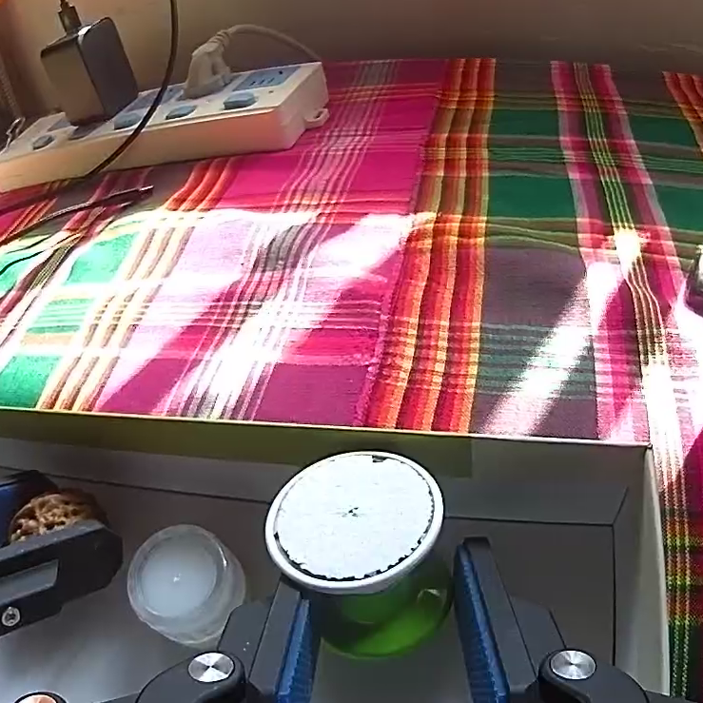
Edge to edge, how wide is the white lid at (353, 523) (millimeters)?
around 34 mm
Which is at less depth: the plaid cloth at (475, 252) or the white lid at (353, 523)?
the white lid
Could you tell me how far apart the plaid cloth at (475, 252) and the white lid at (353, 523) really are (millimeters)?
around 132 mm
